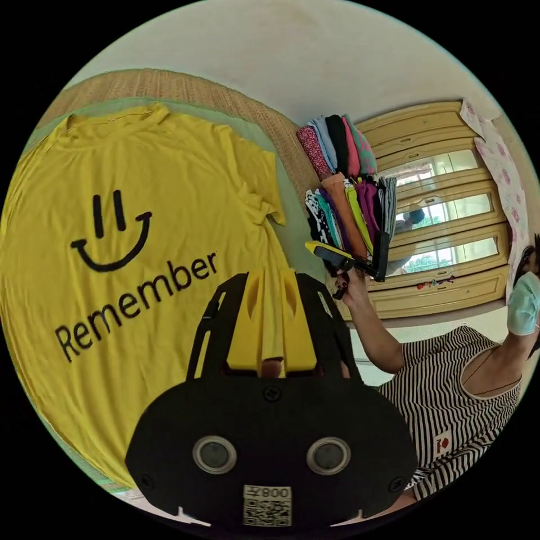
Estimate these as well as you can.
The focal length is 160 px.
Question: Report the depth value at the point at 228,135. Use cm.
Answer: 32.7

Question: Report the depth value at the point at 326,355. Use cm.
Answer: 6.4

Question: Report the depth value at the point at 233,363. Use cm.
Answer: 6.1

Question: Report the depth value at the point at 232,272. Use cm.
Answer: 30.2

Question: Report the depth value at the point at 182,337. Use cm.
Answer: 21.2

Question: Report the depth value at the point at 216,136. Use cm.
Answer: 30.5

